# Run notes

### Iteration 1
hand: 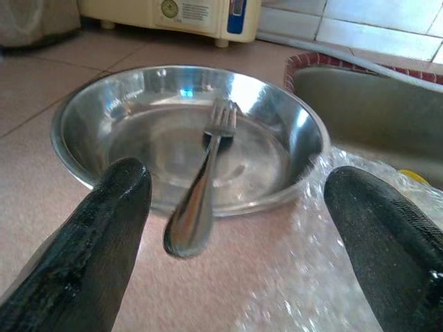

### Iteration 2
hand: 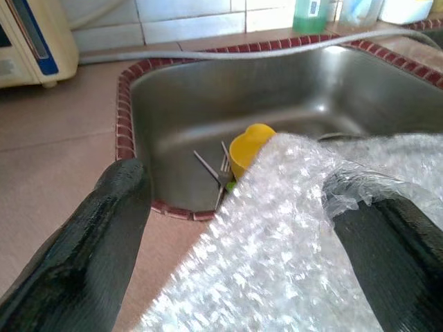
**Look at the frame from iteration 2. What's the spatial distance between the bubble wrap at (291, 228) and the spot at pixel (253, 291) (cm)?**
about 3.1cm

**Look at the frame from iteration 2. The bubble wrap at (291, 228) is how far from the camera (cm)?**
about 12.2cm

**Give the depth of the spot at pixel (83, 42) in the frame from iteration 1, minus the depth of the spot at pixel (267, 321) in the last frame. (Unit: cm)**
21.8cm

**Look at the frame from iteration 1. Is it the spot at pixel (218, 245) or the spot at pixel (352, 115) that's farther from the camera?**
the spot at pixel (352, 115)

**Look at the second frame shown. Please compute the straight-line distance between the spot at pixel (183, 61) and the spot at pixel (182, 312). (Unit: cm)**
about 40.6cm

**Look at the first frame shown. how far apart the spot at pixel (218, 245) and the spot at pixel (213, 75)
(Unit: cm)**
about 14.4cm

